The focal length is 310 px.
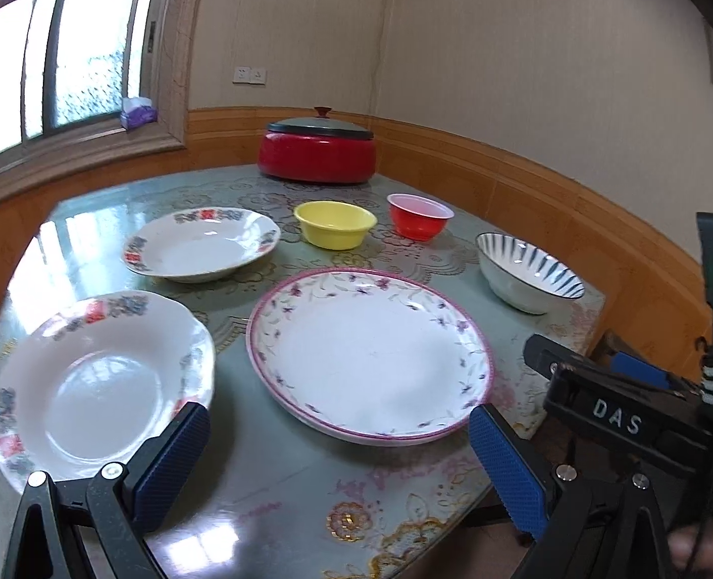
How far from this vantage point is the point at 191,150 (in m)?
1.202

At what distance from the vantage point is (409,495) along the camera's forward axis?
0.545ft

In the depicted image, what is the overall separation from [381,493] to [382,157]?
1889mm

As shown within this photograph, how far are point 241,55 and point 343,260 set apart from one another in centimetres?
138.1

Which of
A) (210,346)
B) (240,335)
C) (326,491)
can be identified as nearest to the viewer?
(326,491)

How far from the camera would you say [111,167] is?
975mm

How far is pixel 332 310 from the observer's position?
1.006ft

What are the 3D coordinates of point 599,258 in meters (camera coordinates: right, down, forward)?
(1.000, -0.148, 0.989)

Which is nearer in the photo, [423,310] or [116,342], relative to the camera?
[116,342]

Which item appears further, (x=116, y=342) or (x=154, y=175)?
(x=154, y=175)

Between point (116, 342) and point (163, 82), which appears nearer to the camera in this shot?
point (116, 342)

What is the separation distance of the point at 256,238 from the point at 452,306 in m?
0.251

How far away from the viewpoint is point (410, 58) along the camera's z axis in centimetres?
138.7

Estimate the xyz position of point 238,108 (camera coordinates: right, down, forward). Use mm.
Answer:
(-554, -891, 1242)

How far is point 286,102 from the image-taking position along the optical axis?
1.376 m

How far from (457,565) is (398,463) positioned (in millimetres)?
882

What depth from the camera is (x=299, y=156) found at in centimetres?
68.4

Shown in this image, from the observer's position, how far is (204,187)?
25.07 inches

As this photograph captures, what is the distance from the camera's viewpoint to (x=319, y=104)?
4.912ft

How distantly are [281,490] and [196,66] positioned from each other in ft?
5.129

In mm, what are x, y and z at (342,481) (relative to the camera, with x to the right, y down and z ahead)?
(-7, 121, 169)

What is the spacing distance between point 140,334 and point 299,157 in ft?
1.946

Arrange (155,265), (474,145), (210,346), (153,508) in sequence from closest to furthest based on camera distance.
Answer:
(153,508), (210,346), (155,265), (474,145)
